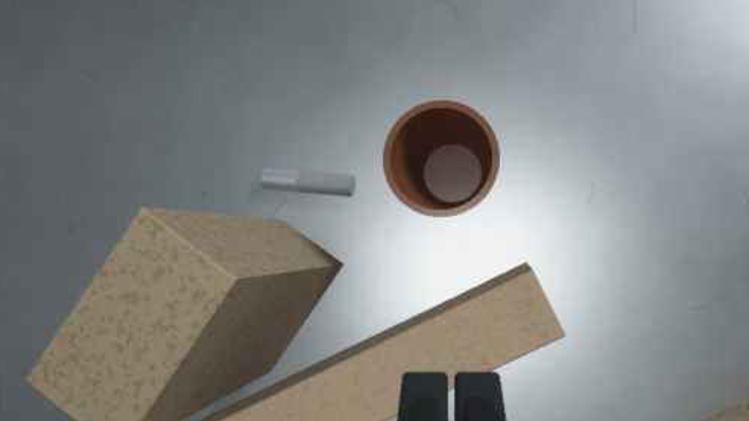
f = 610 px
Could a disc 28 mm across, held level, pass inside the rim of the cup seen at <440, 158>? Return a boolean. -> true
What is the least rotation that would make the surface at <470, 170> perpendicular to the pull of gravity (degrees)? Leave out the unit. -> 0
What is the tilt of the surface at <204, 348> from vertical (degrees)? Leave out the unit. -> 0
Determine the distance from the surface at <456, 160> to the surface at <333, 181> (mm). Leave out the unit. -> 59
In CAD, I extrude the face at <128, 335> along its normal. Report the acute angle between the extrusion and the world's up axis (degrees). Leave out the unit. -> 0
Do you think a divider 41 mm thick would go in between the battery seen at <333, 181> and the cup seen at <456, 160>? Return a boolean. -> false
